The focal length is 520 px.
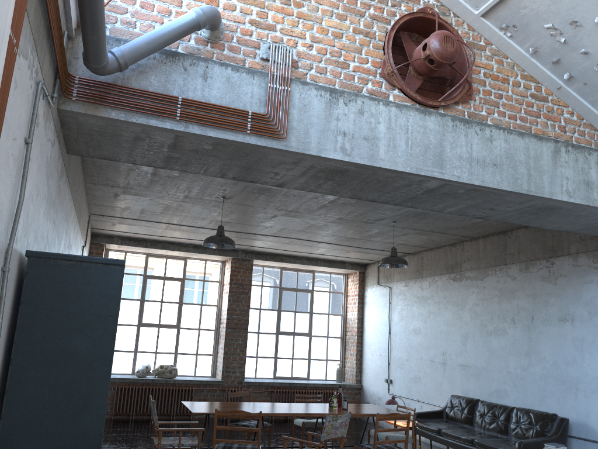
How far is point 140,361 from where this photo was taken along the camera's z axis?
1218 cm

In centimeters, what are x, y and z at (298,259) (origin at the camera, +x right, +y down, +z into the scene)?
(-1, 88, 1310)

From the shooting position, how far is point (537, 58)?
18.1 feet

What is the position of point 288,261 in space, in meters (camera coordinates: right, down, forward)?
(-0.26, 0.92, 13.00)

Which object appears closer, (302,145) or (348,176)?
(302,145)

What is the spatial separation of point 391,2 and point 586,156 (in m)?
2.69

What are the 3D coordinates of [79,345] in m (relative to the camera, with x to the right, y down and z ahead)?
(-1.31, 0.72, 3.09)

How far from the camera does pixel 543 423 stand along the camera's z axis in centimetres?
724

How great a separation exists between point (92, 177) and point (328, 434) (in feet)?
15.2

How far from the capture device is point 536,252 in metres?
8.22

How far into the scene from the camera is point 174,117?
407 centimetres

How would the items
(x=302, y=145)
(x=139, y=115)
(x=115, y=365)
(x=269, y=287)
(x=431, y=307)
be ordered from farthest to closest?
(x=269, y=287) > (x=115, y=365) > (x=431, y=307) > (x=302, y=145) > (x=139, y=115)

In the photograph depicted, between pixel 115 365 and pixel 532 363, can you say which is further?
pixel 115 365

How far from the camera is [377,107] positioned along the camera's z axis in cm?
479

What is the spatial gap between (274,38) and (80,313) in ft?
9.53

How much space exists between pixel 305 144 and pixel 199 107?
943 millimetres

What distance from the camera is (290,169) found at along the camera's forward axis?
16.1ft

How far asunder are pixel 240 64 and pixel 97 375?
2778 mm

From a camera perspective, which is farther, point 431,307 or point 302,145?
point 431,307

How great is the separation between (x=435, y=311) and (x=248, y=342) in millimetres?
4967

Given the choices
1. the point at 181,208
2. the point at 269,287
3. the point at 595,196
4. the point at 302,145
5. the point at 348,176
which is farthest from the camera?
the point at 269,287

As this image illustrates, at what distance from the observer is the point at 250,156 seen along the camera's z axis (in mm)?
4609

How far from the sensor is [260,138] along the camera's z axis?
432cm
